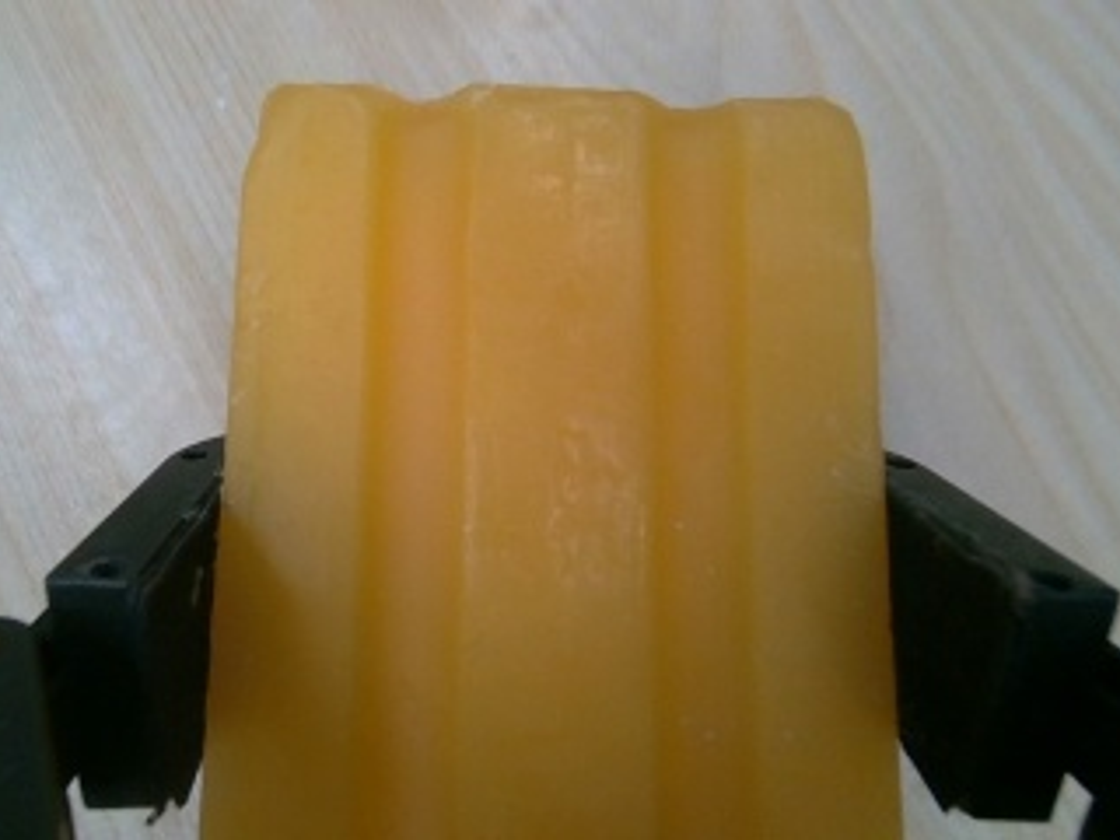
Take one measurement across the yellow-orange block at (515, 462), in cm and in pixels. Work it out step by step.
Real span: about 6.7 cm
Edge pixels: (225, 462), (883, 462)
Span in the image = 883 - 225 = 658 px
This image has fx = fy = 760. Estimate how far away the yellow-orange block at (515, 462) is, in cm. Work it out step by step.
Depth = focal length * real span / span in the image = 760 * 6.7 / 658 = 7.7 cm
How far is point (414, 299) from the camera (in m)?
0.080
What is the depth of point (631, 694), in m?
0.074
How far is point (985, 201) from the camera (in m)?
0.147
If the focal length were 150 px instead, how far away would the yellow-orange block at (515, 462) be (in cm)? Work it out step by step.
Depth = focal length * real span / span in the image = 150 * 6.7 / 658 = 1.5 cm
